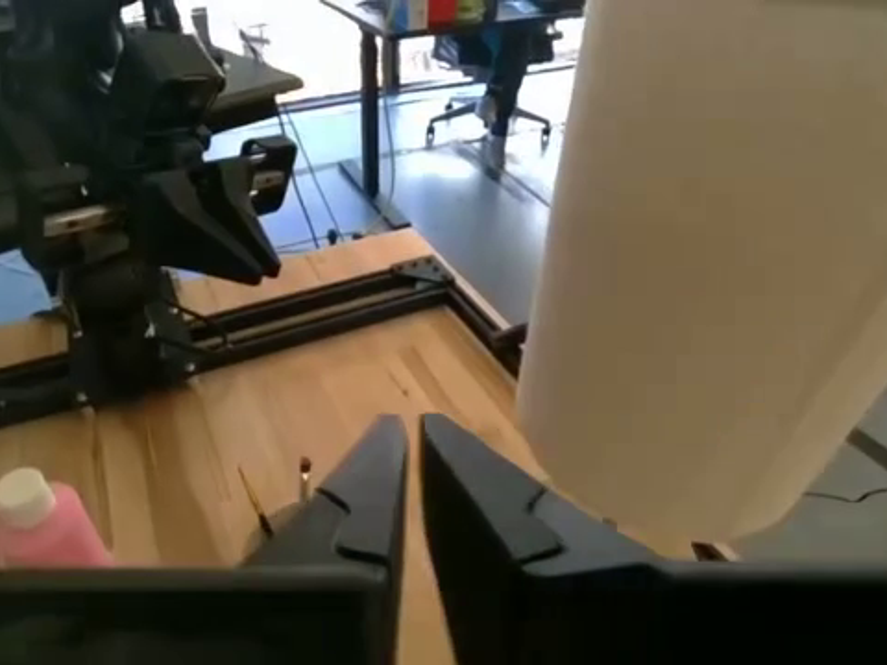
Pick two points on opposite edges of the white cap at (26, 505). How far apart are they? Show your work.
Physical size ~ 3.4 cm
Opposite edges: (7, 473), (37, 524)
Apparent size = sqrt((37 - 7)**2 + (524 - 473)**2) = 59 px
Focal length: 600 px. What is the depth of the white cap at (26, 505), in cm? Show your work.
Distance from the camera = focal length * physical size / apparent size = 600 * 3.4 / 59 = 34.6 cm
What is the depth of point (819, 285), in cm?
19.2
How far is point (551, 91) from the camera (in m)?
3.619
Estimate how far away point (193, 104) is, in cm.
34.0
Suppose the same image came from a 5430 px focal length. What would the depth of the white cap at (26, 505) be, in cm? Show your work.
Distance from the camera = focal length * physical size / apparent size = 5430 * 3.4 / 59 = 312.9 cm
